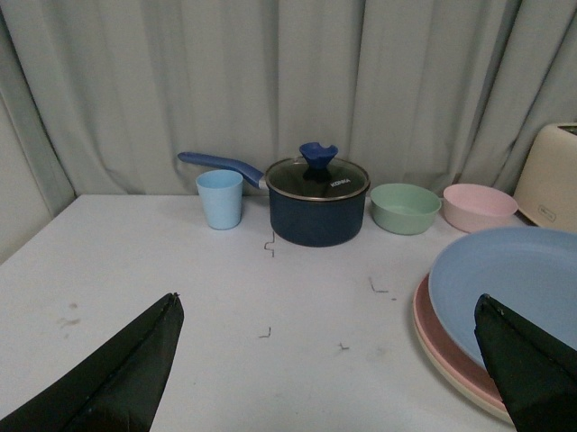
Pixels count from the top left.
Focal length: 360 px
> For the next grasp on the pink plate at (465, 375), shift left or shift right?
right
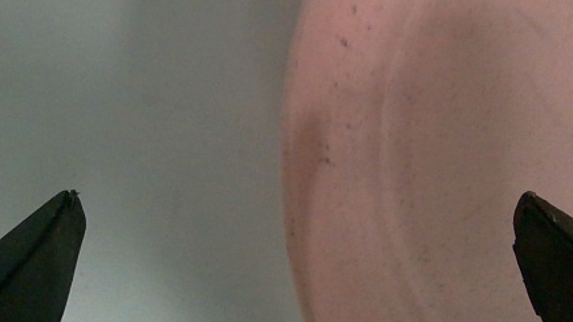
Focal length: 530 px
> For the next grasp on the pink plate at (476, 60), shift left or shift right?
right
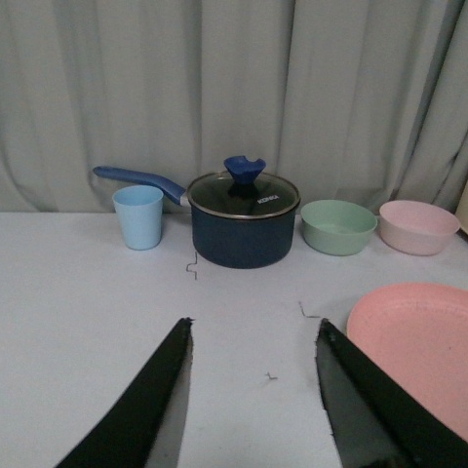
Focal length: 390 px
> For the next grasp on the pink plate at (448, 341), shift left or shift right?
right
